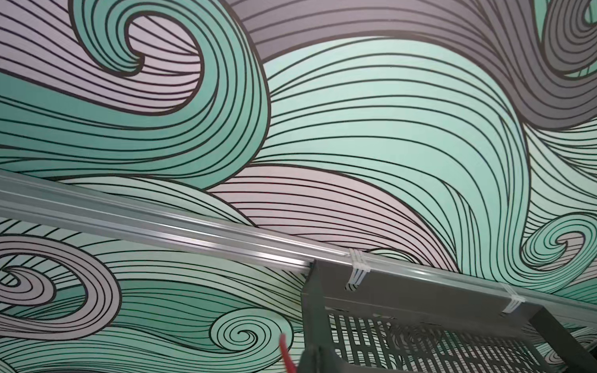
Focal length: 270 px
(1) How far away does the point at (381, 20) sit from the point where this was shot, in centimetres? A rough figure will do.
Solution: About 25 centimetres from the camera.
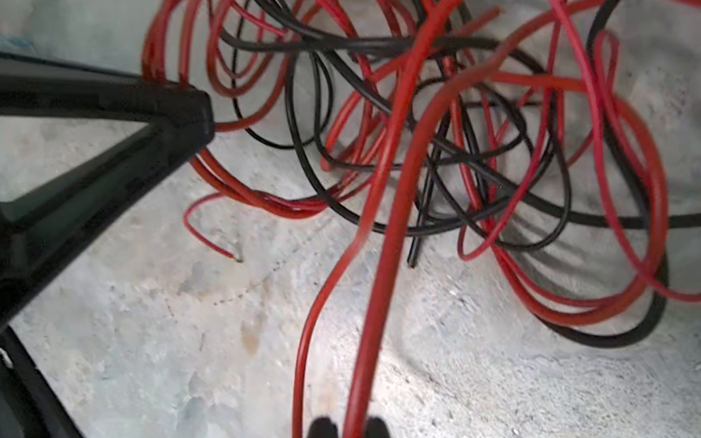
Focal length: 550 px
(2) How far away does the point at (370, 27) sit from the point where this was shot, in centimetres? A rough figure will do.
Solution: About 21 centimetres from the camera.
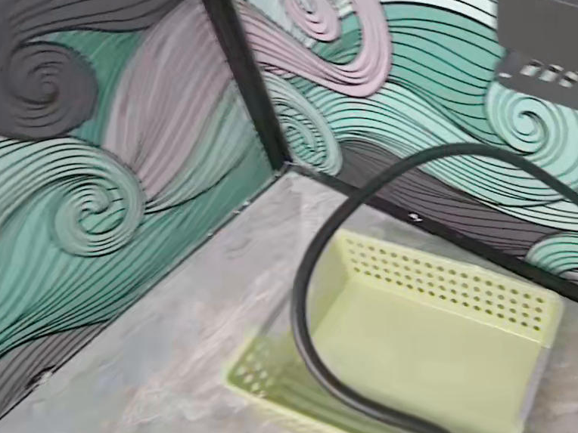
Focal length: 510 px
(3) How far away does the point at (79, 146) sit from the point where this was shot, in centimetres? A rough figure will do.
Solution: About 74 centimetres from the camera.
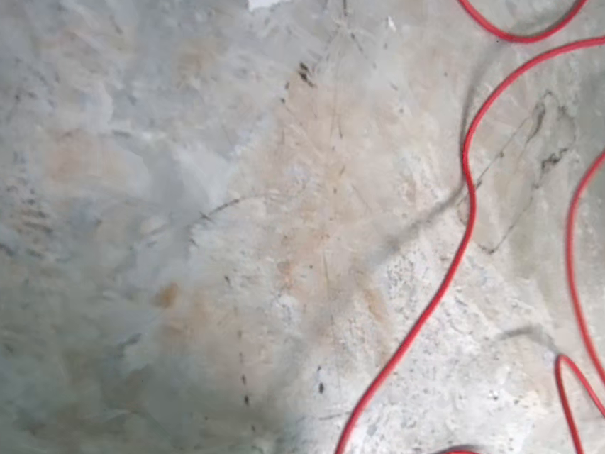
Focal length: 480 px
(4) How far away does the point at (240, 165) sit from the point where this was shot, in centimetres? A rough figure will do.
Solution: About 11 centimetres from the camera.
